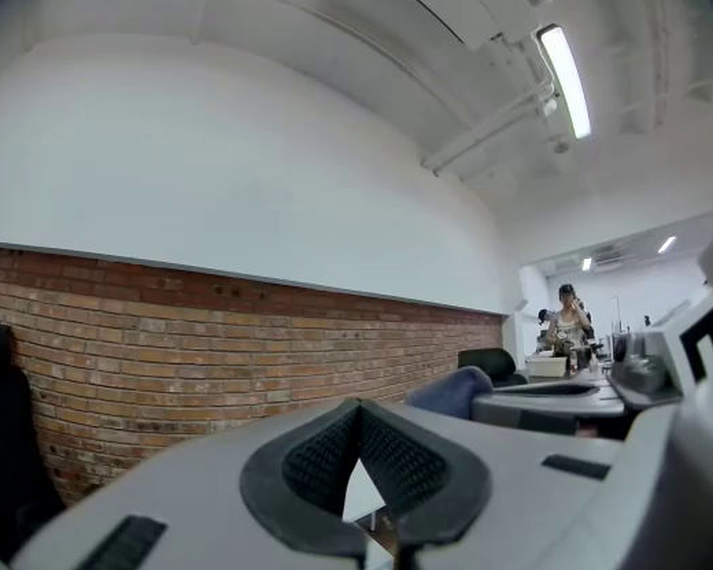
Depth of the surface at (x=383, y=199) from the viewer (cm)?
134.8 centimeters
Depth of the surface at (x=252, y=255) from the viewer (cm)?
79.9 centimeters
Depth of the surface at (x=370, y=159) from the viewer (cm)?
138.5 centimeters
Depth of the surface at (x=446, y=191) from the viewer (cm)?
198.8 centimeters
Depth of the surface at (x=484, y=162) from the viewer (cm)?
211.2 centimeters
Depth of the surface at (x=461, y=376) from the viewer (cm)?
13.8 centimeters
